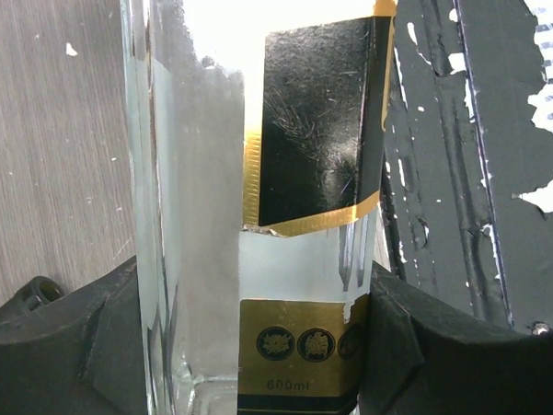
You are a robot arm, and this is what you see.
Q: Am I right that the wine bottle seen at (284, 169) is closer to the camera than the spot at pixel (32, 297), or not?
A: Yes
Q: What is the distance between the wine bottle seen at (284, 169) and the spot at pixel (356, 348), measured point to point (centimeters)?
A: I get 5.0 cm.
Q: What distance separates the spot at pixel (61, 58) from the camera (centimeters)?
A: Maybe 27.2 cm.
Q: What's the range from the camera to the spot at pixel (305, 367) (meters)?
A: Depth: 0.103 m.
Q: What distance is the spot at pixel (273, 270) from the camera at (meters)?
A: Its depth is about 0.099 m.
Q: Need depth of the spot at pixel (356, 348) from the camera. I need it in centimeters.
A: Roughly 10.4 cm.
